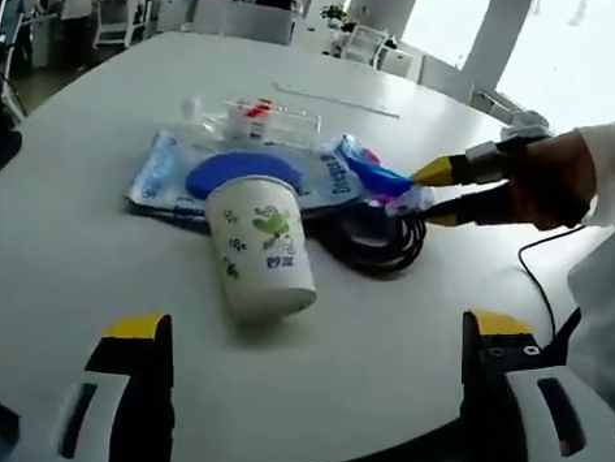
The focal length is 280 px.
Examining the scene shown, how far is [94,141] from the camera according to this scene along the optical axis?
0.252 m

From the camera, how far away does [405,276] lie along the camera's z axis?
244mm

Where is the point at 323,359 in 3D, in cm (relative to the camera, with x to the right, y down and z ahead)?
(1.0, 8.8, 17.3)

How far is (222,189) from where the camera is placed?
0.178 m

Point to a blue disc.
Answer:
[234, 172]

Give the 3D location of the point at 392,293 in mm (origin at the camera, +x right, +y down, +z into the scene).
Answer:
(72, 55, 226)

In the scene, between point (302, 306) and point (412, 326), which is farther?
point (412, 326)

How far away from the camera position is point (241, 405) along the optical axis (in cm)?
13.7

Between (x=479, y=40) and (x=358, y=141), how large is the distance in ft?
10.451

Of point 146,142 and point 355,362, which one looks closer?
point 355,362

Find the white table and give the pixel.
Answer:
(50, 238)

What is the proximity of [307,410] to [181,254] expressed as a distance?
14.4 centimetres

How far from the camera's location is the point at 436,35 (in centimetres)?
281.3

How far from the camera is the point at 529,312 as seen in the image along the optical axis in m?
0.243

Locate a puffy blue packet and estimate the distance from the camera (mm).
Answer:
(372, 167), 284 mm

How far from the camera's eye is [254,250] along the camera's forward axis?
15.3cm

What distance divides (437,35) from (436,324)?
4.123 m

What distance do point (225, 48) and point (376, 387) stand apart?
884mm

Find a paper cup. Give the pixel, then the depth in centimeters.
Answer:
(260,247), 15.4 centimeters

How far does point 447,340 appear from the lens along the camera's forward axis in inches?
7.96

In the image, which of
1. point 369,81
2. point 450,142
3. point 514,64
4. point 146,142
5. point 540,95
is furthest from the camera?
point 514,64

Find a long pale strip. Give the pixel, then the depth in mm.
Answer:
(349, 109), 519 mm

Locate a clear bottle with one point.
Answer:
(251, 121)
